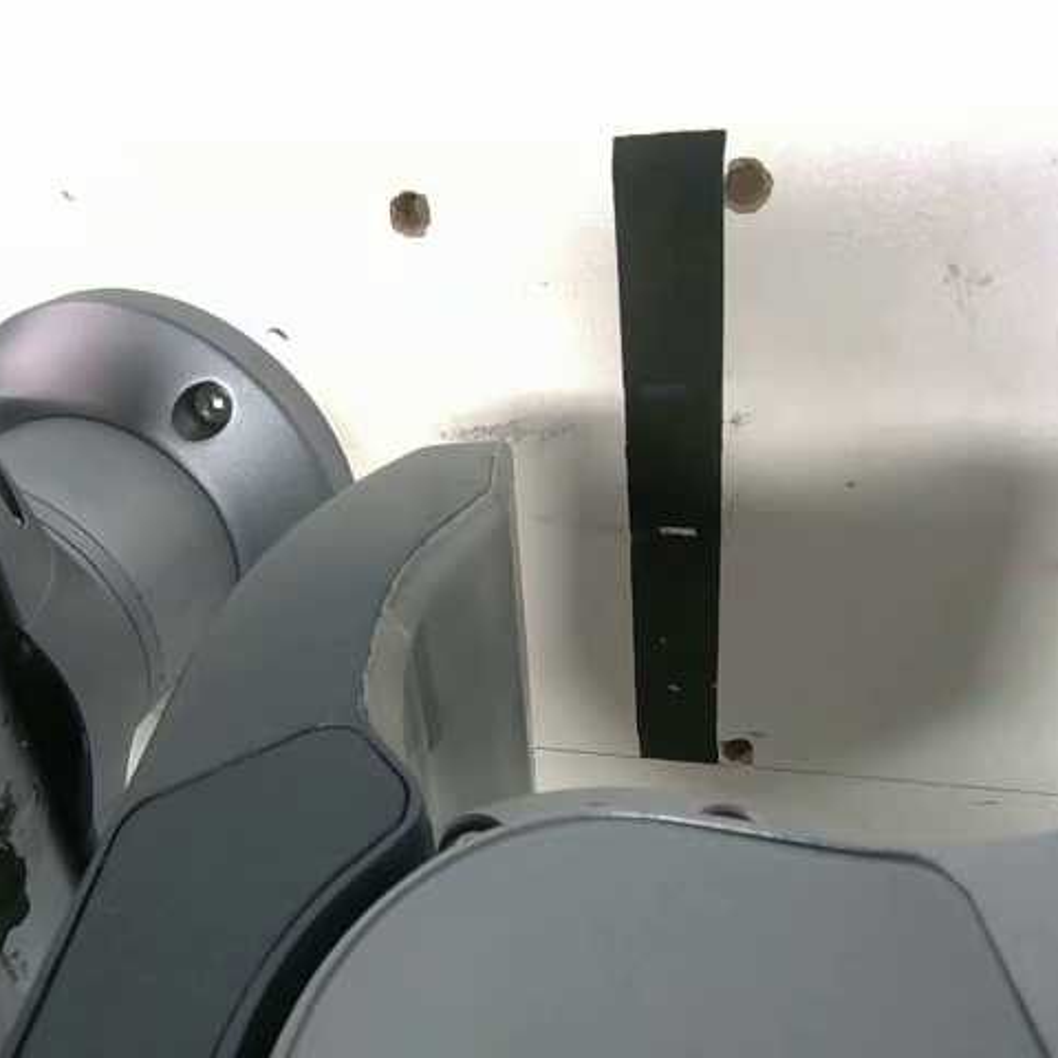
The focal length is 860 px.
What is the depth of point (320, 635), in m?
0.084
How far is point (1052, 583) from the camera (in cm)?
17.7
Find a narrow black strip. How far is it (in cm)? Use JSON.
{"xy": [668, 177], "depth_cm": 15.6}
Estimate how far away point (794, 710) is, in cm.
20.8
